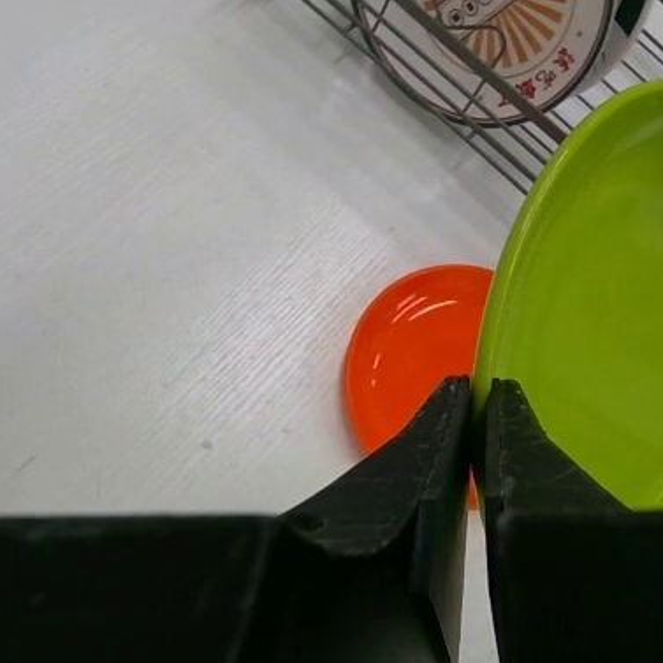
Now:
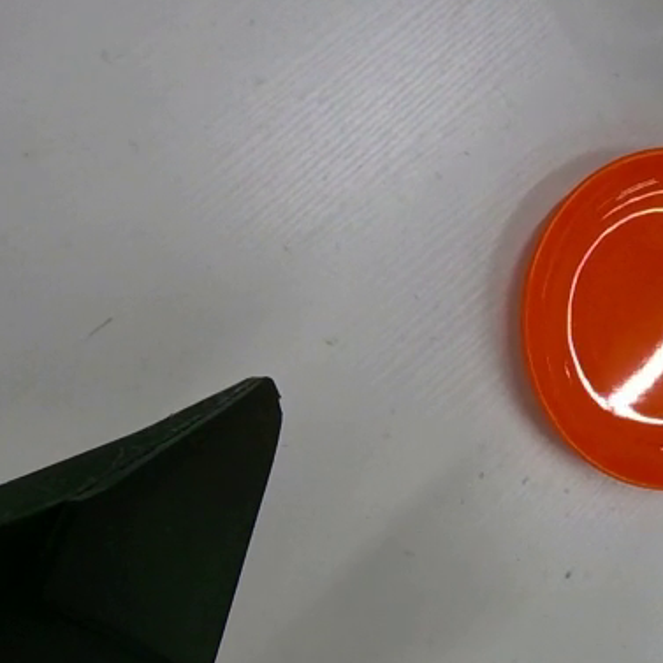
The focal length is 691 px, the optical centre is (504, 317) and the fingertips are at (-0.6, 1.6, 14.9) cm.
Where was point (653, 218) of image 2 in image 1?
[421, 321]
